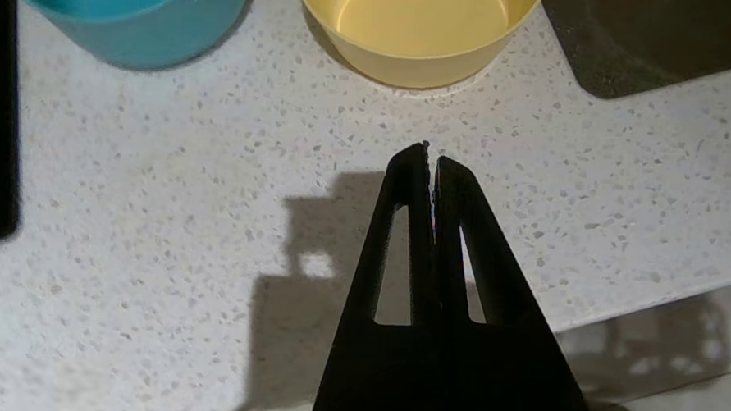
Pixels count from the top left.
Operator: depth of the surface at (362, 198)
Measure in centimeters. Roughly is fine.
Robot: 27 cm.
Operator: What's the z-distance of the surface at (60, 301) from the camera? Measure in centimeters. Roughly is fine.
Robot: 26 cm.
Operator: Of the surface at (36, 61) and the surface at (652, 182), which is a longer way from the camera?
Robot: The surface at (36, 61).
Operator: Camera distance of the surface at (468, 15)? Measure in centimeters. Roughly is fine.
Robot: 29 cm.
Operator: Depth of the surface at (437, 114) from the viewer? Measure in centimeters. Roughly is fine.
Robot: 28 cm.
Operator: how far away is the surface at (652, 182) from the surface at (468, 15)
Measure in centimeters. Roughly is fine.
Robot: 13 cm.
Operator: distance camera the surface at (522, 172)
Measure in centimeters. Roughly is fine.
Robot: 27 cm.
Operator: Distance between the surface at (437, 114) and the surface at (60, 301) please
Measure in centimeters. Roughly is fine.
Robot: 21 cm.
